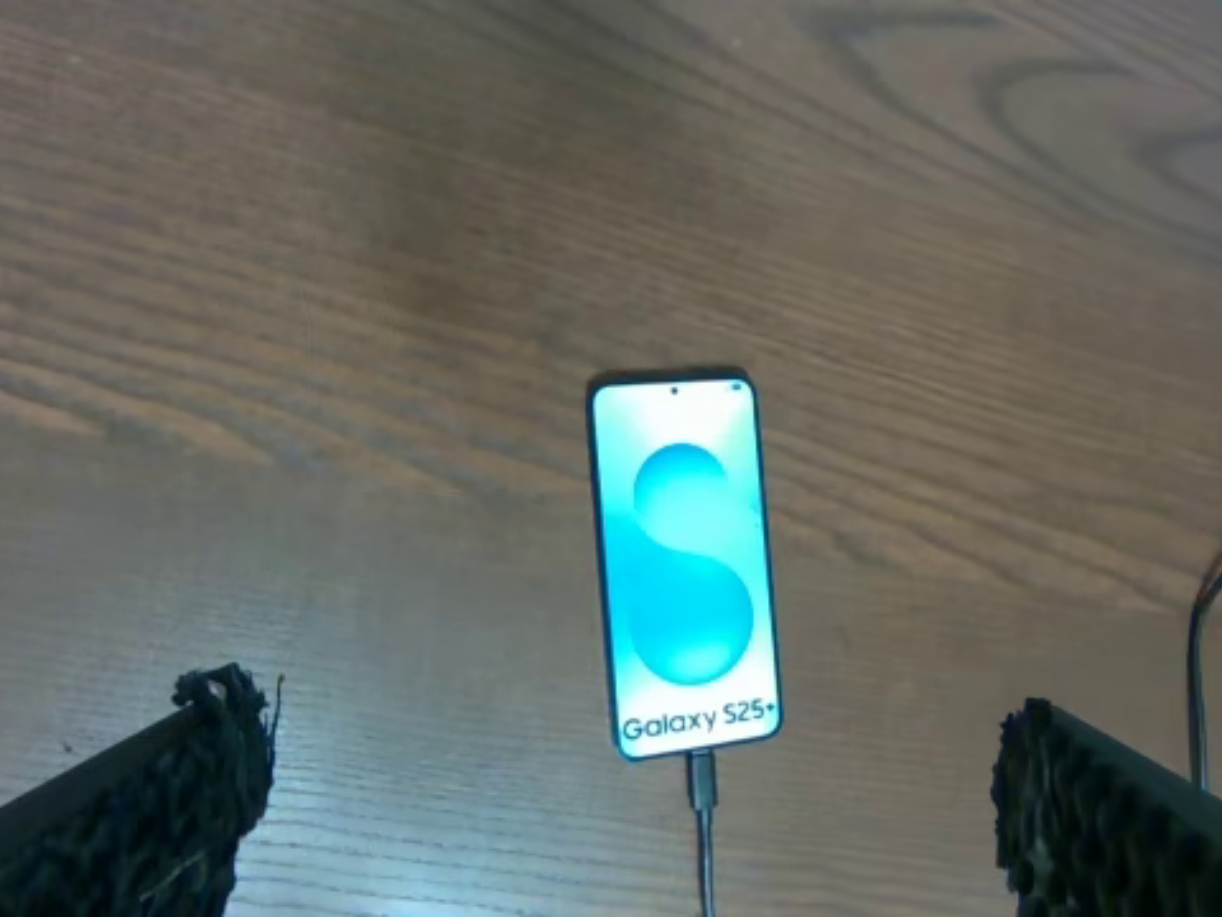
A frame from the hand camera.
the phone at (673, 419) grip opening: 0.074 m
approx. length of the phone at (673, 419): 0.161 m
